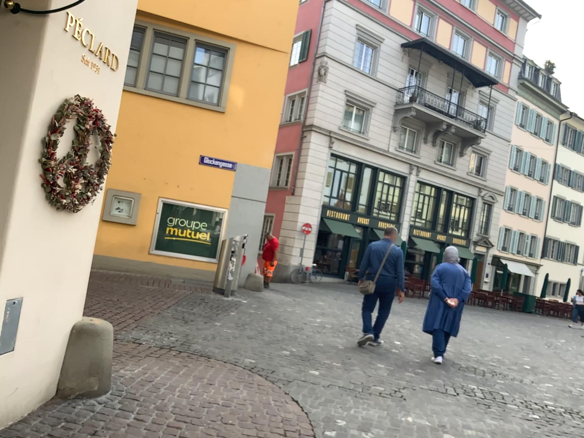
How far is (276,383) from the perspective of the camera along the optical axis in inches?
173

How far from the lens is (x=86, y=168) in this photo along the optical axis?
9.79 feet

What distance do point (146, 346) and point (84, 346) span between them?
166cm

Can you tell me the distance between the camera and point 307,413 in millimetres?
3795

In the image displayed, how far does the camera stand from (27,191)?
251 cm

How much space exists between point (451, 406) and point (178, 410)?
2.35m

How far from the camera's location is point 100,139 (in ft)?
10.1

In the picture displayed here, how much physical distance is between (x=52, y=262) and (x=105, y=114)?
98 centimetres

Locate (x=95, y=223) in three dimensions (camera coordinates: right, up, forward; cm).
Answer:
(-128, -3, 326)

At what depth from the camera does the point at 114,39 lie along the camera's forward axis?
3.10 metres

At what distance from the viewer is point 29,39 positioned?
2.44m

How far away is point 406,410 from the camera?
13.3 ft

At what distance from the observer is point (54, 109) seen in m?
2.64

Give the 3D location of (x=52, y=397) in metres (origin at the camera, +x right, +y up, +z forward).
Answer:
(-1.49, -1.13, 3.11)

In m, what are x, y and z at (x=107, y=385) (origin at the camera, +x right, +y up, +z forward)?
(-1.25, -1.15, 3.40)
